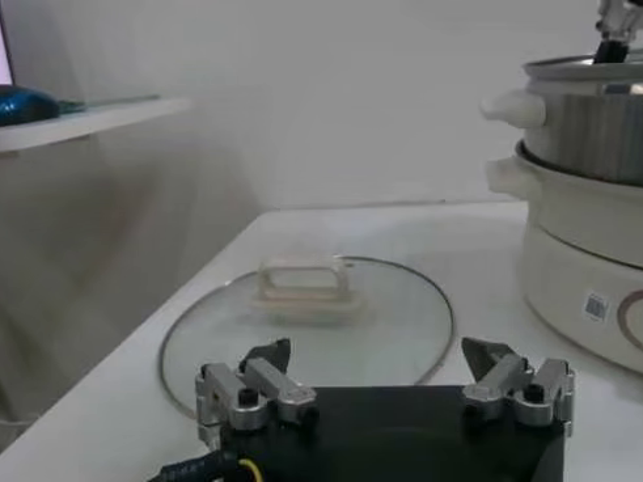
Prompt: Let me know whether the cover at (326, 328) is farther from the camera than 300 mm.
Response: Yes.

Prompt: Depth of pixel (92, 68) from the viewer in mm? Roughly is fine. Tell me briefly.
Response: The range from the camera to pixel (92, 68) is 757 mm.

Prompt: distance camera pixel (18, 370)
Answer in mm. Roughly is fine. Tell me briefly.
Response: Measured from the camera, pixel (18, 370) is 1097 mm away.

Prompt: Could you work out the distance between the cover at (326, 328) and pixel (385, 202) in mm? Roughly is fine. Tell me briefly.
Response: Pixel (385, 202) lies at a distance from the cover at (326, 328) of about 365 mm.

Prompt: What is the distance between the camera and pixel (377, 127) in mm? Roughly is fine. Tell me briefly.
Response: From the viewpoint of this photo, pixel (377, 127) is 689 mm away.

Prompt: Of pixel (76, 438) and pixel (487, 253), which is a longer way from the camera? Tell me briefly.
Response: Between pixel (76, 438) and pixel (487, 253), the more distant from the lens is pixel (487, 253).

Prompt: How much farther than pixel (415, 256) is pixel (385, 202) from the camera in mm? Roughly is fine. Tell me briefly.
Response: The extra depth of pixel (385, 202) over pixel (415, 256) is 190 mm.

